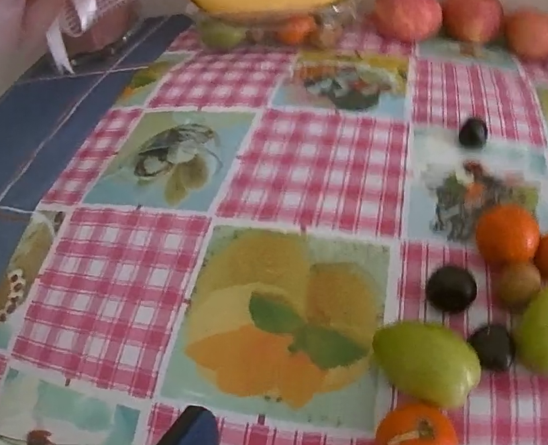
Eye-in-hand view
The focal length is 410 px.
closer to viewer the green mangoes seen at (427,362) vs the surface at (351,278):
The green mangoes seen at (427,362).
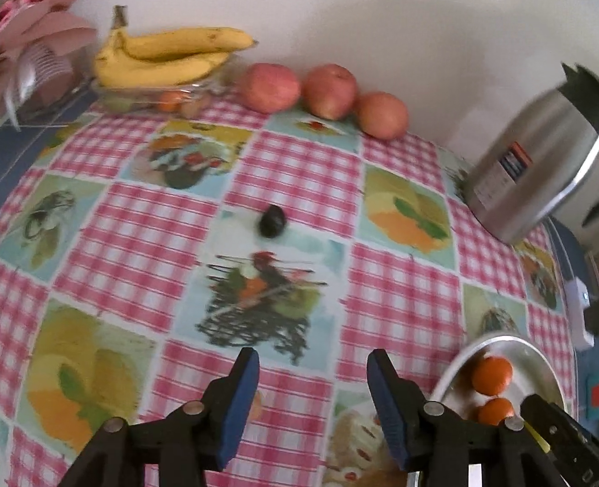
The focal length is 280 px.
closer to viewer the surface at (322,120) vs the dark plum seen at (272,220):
The dark plum seen at (272,220).
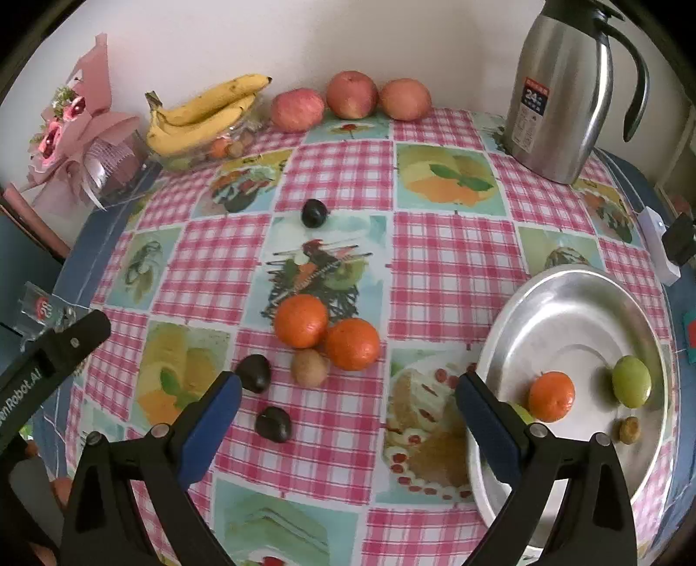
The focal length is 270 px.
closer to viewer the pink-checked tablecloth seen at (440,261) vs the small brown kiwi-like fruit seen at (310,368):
The small brown kiwi-like fruit.
